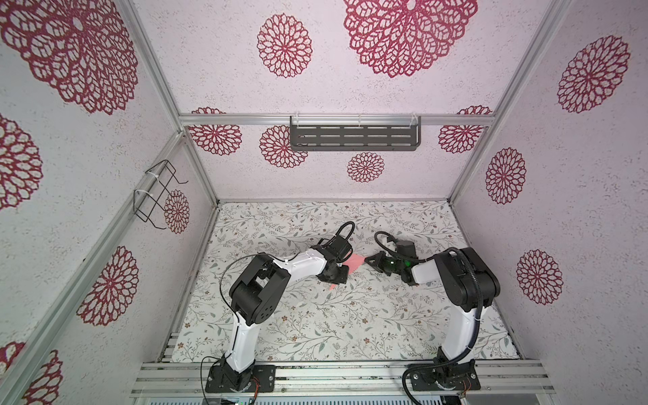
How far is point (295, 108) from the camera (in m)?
0.93
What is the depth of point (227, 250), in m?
1.06
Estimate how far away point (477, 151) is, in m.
1.05
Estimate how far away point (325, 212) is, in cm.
119.0
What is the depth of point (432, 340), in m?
0.83
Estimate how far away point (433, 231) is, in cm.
112.7
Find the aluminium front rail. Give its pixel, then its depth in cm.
(165, 379), 76.6 cm
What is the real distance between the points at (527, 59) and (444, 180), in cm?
51.5
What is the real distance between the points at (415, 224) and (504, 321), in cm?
48.8
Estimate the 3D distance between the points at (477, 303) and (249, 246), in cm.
83.7
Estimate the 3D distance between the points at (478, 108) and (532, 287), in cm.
65.7
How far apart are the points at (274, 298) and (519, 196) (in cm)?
90.2
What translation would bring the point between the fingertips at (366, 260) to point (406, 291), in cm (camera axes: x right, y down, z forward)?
14.0, 10.8, -8.0
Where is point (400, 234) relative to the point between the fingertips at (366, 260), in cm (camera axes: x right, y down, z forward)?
16.9, -10.2, 9.4
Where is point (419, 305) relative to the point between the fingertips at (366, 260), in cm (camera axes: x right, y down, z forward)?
17.2, 14.7, -11.6
